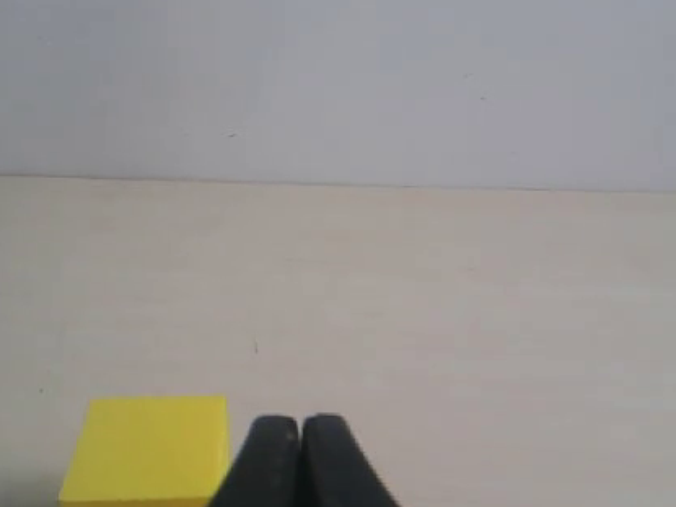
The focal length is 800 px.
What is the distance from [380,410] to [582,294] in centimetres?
17.7

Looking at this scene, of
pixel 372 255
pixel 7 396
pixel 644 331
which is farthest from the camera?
pixel 372 255

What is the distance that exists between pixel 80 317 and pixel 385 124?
0.282 meters

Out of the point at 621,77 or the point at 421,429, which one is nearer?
the point at 421,429

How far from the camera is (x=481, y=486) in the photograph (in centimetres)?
36.6

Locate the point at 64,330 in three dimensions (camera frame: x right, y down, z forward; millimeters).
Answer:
(-161, 45, 466)

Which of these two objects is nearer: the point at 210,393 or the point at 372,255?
the point at 210,393

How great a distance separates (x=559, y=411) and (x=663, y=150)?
1.033 feet

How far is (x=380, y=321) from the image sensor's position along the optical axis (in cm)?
48.0

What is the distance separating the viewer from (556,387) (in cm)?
42.9

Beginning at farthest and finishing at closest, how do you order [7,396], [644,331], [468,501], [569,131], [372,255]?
[569,131] → [372,255] → [644,331] → [7,396] → [468,501]

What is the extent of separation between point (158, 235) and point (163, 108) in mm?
117

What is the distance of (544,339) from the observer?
46.8 centimetres

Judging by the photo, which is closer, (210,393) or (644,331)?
(210,393)

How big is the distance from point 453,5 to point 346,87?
0.098 metres

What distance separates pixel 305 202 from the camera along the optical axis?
62.6 cm

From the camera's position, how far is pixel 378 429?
1.298 ft

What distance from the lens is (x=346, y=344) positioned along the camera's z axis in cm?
45.8

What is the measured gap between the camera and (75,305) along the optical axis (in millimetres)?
489

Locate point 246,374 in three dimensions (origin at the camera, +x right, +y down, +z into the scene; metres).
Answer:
(-0.049, 0.065, 0.432)

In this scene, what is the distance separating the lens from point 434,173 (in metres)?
0.650

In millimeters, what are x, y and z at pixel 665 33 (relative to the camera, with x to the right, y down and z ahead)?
(237, -160, 602)
